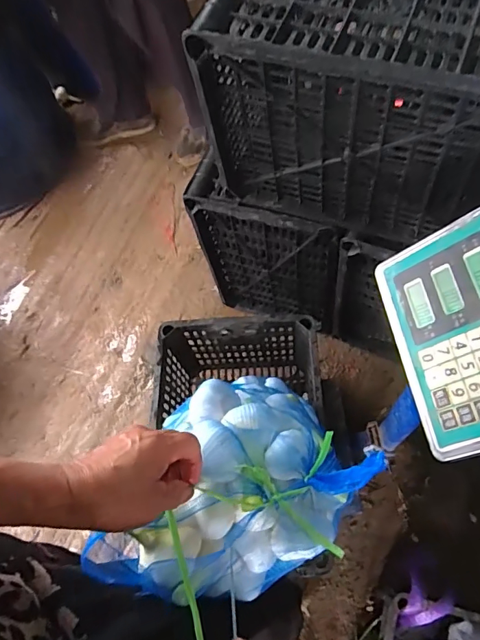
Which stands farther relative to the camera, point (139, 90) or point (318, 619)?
point (139, 90)

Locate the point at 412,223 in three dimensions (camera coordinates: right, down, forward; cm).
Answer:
(28.1, -15.4, 71.1)

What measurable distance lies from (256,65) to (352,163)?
0.597ft

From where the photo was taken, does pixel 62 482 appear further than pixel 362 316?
No

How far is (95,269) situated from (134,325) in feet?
0.82

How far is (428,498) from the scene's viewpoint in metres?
1.01

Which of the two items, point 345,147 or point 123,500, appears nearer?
point 123,500

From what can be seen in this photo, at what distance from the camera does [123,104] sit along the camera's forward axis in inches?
66.43

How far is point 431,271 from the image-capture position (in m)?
0.49

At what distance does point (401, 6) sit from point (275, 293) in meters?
0.64

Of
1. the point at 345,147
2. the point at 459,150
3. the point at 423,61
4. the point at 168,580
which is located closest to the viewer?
the point at 168,580

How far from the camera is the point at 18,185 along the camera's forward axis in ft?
4.81

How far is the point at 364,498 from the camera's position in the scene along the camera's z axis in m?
0.98

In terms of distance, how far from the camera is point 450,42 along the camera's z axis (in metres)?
0.52

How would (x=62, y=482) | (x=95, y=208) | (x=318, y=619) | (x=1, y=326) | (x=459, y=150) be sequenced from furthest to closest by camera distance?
1. (x=95, y=208)
2. (x=1, y=326)
3. (x=318, y=619)
4. (x=459, y=150)
5. (x=62, y=482)

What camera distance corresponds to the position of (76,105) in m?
1.65

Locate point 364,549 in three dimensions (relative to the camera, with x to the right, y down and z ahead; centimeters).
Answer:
(27.5, 50.5, 92.5)

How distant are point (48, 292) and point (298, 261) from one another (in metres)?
0.78

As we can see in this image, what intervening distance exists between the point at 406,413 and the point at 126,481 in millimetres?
522

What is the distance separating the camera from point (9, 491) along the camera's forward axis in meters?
0.28

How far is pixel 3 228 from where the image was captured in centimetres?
146.0

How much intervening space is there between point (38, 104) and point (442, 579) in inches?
74.12

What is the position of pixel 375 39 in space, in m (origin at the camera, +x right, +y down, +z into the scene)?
(0.163, -0.331, 0.540)
